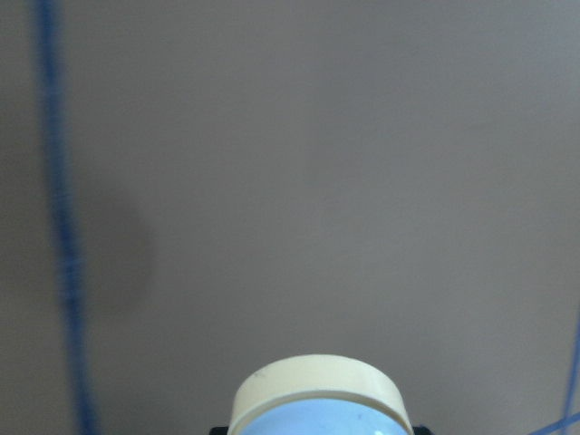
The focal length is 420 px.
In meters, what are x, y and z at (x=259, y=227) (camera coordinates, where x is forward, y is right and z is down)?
(0.250, -0.018, 0.004)

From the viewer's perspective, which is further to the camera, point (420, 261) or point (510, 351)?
point (510, 351)

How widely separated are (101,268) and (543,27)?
1.098 feet

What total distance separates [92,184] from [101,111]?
0.036 m

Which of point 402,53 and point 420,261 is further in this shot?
point 420,261

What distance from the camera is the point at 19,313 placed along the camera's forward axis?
0.690 ft

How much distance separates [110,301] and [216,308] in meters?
0.058

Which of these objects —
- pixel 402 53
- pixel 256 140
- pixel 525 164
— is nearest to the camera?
pixel 256 140

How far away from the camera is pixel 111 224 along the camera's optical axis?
0.219m

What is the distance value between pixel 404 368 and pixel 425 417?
0.173ft

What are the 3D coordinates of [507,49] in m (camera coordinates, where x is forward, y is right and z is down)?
(0.293, 0.152, -0.119)

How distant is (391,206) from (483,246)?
0.300 ft

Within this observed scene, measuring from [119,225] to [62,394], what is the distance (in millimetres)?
97

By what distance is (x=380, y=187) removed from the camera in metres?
0.276

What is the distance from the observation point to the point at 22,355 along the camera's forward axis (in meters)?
0.214

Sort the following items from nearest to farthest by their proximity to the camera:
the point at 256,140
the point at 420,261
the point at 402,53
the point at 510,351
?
the point at 256,140 < the point at 402,53 < the point at 420,261 < the point at 510,351

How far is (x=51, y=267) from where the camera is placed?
0.696 feet

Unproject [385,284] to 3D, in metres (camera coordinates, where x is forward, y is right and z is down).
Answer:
(0.291, 0.066, 0.044)

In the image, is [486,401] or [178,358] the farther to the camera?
[486,401]

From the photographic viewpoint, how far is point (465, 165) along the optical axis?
0.978ft

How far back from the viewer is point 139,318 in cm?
23.3

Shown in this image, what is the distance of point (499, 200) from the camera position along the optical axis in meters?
0.316

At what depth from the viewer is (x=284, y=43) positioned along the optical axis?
235 mm
